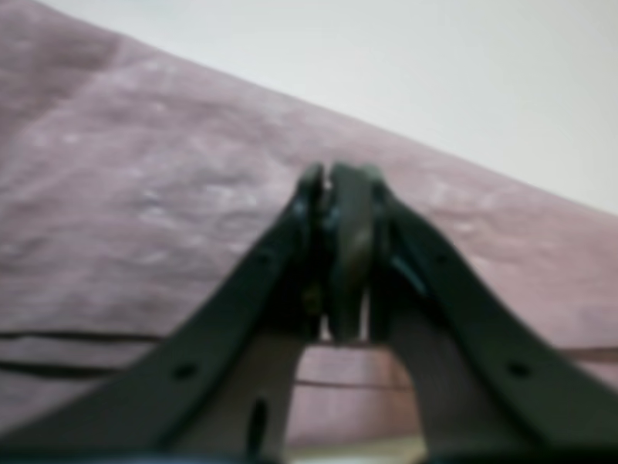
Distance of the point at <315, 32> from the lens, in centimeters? 20.1cm.
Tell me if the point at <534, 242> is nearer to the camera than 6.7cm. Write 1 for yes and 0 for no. 0
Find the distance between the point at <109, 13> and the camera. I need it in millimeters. 207mm.
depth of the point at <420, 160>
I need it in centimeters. 17.6cm.
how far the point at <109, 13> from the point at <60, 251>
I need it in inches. 4.6in.
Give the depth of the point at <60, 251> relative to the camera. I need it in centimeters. 16.7cm.
